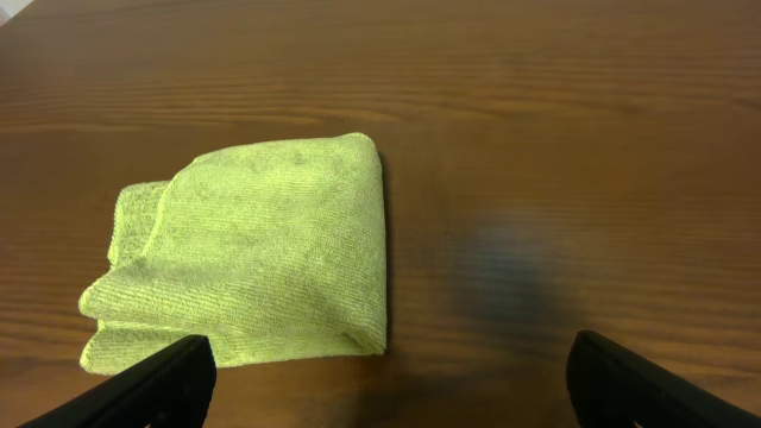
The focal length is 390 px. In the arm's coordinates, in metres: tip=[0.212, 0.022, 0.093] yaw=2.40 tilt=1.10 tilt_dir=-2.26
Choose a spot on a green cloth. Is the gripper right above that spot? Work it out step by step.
Green cloth: pixel (257, 257)
Where the gripper would land: (401, 419)
Gap right in the picture: about -0.067 m
Gap up in the picture: about 0.065 m
Picture right, in the arm's axes = (cos(yaw), sin(yaw)) = (cos(2.40), sin(2.40)) = (-0.737, 0.675)
Picture up, in the arm's axes = (-sin(yaw), cos(yaw)) = (-0.675, -0.737)
Move = gap right * picture right + gap up * picture up = -0.067 * (-0.737, 0.675) + 0.065 * (-0.675, -0.737) = (0.006, -0.093) m
Goal = tip + move = (0.212, 0.022) + (0.006, -0.093) = (0.218, -0.071) m
Distance to move = sqrt(0.006^2 + (-0.093)^2) = 0.093 m
Lined up (within 0.02 m)? 0.093 >= 0.02, so no
